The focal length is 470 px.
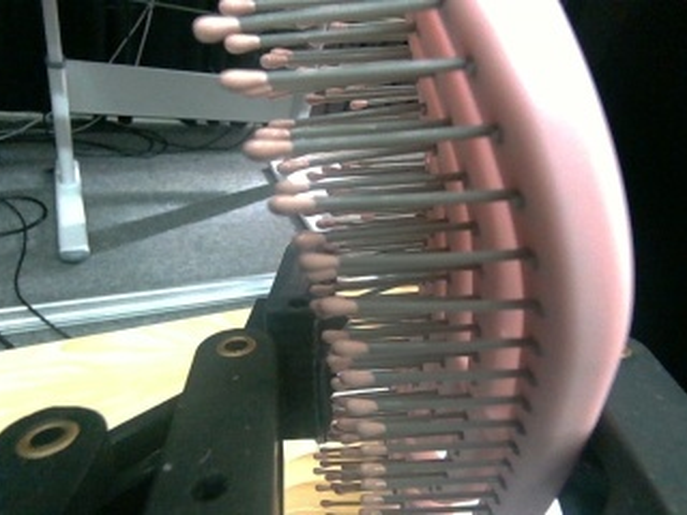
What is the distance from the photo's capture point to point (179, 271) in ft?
4.324

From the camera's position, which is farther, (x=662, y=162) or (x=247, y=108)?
(x=247, y=108)

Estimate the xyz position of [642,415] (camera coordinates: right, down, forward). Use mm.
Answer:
(40, 21, 60)

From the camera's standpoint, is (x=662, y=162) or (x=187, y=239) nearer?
(x=662, y=162)

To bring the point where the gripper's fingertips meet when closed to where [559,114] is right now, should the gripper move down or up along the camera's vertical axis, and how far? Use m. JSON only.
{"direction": "up", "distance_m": 0.022}

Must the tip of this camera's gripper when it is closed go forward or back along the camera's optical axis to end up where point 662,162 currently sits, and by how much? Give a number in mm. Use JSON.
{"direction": "forward", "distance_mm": 874}

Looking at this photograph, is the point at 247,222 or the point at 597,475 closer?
the point at 597,475

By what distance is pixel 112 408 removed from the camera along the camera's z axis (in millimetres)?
317

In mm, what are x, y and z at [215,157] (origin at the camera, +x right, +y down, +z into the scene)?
(-509, -399, 1871)

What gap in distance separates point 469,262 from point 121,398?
330mm

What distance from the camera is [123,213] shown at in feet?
4.787

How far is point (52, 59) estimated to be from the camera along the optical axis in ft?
4.058

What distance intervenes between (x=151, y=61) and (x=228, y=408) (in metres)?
1.805

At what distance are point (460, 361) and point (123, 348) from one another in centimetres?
34.9

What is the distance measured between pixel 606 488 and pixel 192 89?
160.4 cm

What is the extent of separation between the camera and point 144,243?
1371 mm

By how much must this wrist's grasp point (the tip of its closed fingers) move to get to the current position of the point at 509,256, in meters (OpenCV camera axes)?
(0.008, -0.008, -0.059)

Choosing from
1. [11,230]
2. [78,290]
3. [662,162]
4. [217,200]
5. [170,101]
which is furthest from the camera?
[217,200]

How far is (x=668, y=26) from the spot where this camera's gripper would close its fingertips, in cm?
119.5

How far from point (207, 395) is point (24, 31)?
189.4 centimetres

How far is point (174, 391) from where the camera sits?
1.110 ft

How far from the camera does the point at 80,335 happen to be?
1.074m

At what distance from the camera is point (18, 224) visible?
1303mm

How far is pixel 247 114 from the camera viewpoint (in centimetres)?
161.2

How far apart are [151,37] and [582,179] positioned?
5.890 ft

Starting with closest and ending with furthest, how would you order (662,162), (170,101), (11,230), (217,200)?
(662,162) → (11,230) → (170,101) → (217,200)

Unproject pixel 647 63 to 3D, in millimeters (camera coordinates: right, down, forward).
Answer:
(668, -427, 1003)
